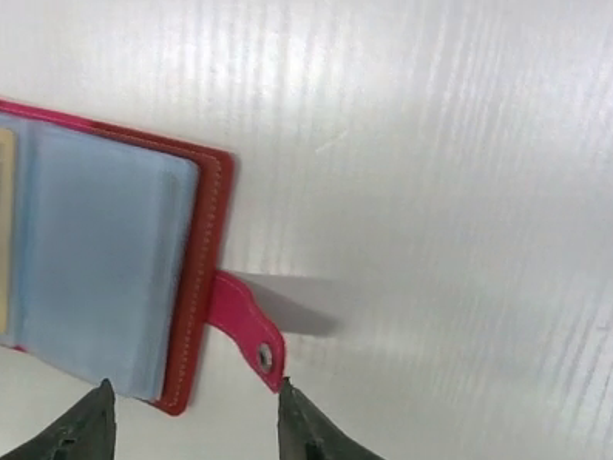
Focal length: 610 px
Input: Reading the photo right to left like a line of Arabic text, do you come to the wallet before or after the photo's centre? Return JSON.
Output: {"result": "after"}
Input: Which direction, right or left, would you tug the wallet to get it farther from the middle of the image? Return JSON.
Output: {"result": "left"}
